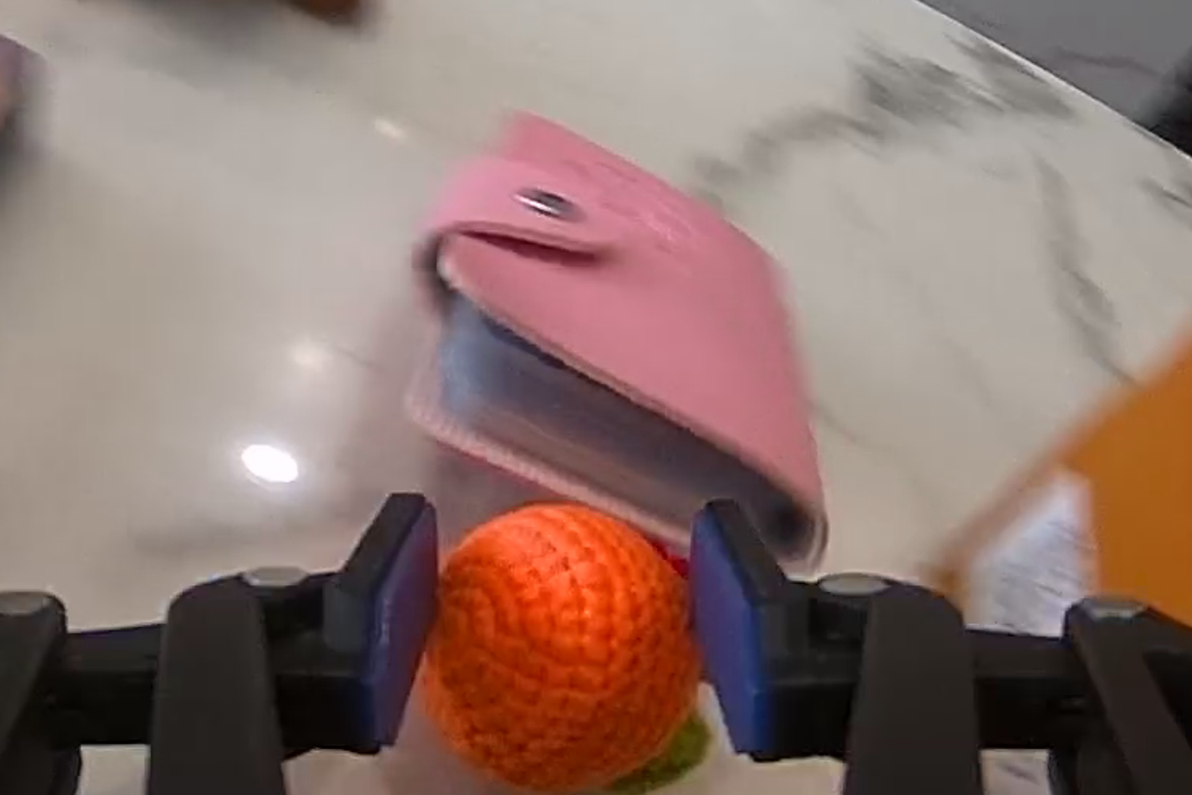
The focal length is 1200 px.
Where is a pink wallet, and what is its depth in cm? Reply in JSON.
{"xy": [610, 354], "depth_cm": 19.7}
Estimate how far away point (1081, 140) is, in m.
0.436
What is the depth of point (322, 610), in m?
0.105
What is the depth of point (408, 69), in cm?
28.8
